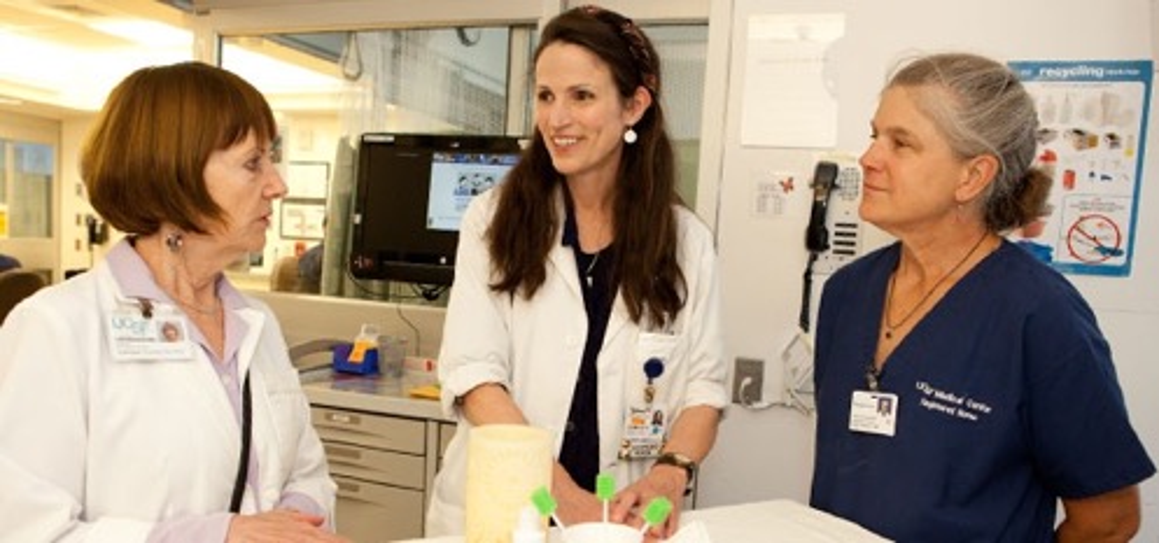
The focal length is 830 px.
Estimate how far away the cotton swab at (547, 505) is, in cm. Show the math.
Edge pixels: (540, 487), (563, 528)
Real span across the view ≈ 4.8 cm
Apparent span = √((563 - 540)² + (528 - 487)²) = 47 px
Distance from the camera = focal length · real span / apparent span = 830 · 4.8 / 47 = 84.8 cm
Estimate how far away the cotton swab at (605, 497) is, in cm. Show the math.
Edge pixels: (605, 472), (605, 522)
Real span across the view ≈ 5.5 cm
Apparent span = 522 - 472 = 50 px
Distance from the camera = focal length · real span / apparent span = 830 · 5.5 / 50 = 91.3 cm
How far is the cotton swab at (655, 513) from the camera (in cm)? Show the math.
Edge pixels: (641, 530), (670, 501)
Real span across the view ≈ 4.5 cm
Apparent span = √((670 - 641)² + (530 - 501)²) = 41 px
Distance from the camera = focal length · real span / apparent span = 830 · 4.5 / 41 = 91.1 cm
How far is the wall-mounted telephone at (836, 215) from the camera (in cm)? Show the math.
Edge pixels: (835, 154), (830, 273)
Real span across the view ≈ 33.7 cm
Apparent span = √((835 - 830)² + (273 - 154)²) = 119 px
Distance from the camera = focal length · real span / apparent span = 830 · 33.7 / 119 = 235.1 cm
